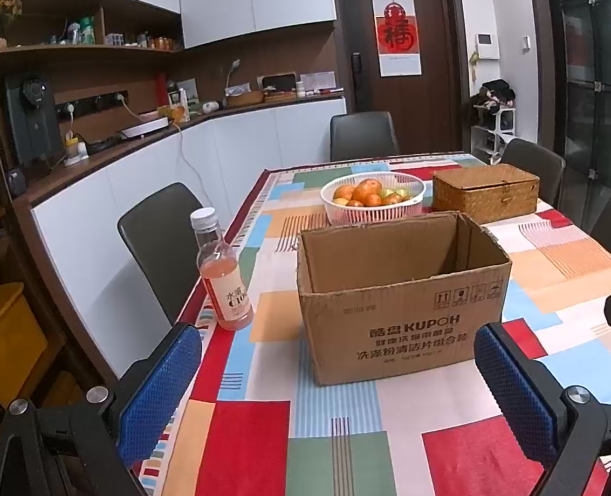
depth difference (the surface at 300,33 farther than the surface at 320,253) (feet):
5.0
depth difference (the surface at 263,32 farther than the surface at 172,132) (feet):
1.0
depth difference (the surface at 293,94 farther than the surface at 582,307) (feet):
5.5
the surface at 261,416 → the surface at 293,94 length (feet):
6.9
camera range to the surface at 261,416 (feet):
1.2
